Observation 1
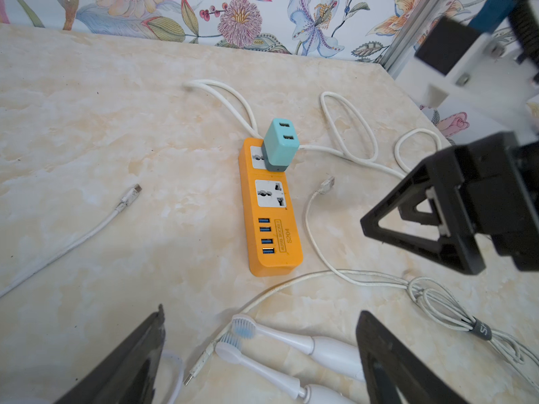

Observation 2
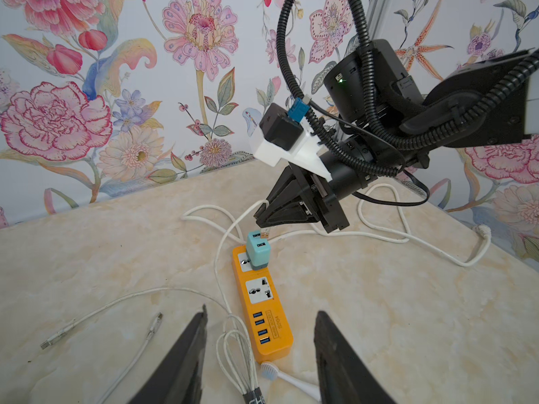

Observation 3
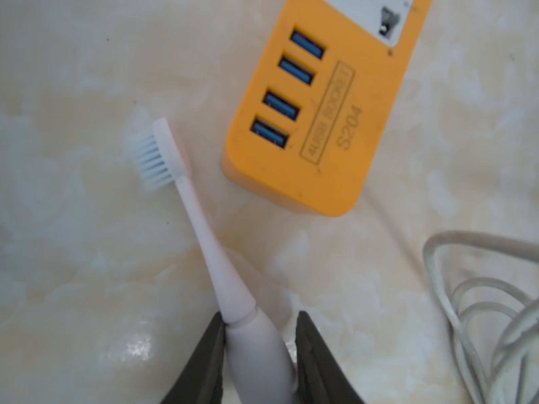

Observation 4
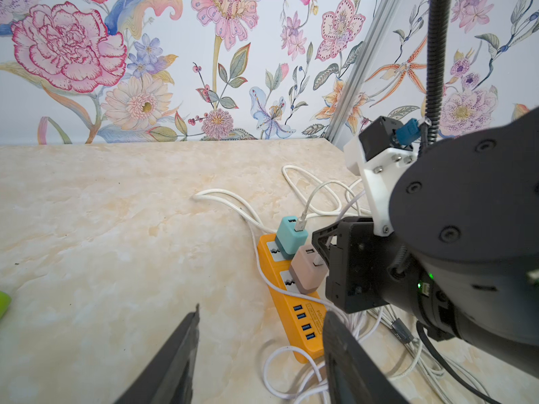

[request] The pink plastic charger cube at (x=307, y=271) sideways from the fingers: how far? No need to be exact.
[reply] Right by 0.05 m.
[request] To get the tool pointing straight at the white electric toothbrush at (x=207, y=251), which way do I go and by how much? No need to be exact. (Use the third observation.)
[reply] Left by 0.02 m, up by 0.03 m.
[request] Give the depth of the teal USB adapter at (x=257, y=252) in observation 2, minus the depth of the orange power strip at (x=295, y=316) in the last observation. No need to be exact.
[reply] 0.08 m.
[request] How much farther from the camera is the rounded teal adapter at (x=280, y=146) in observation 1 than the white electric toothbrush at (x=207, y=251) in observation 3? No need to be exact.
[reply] 0.16 m.
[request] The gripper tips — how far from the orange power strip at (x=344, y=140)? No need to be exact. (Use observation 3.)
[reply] 0.08 m.
